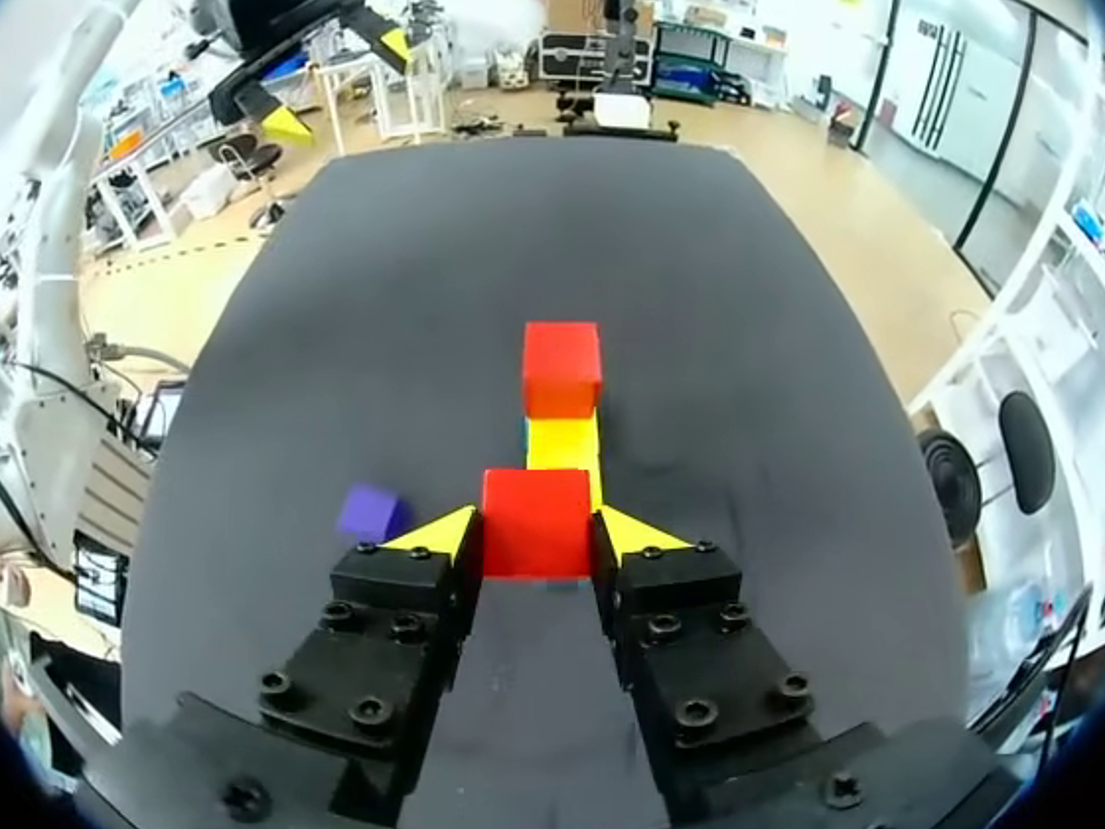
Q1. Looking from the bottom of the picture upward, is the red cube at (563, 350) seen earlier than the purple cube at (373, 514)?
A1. no

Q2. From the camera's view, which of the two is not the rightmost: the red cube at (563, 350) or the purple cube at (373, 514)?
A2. the purple cube

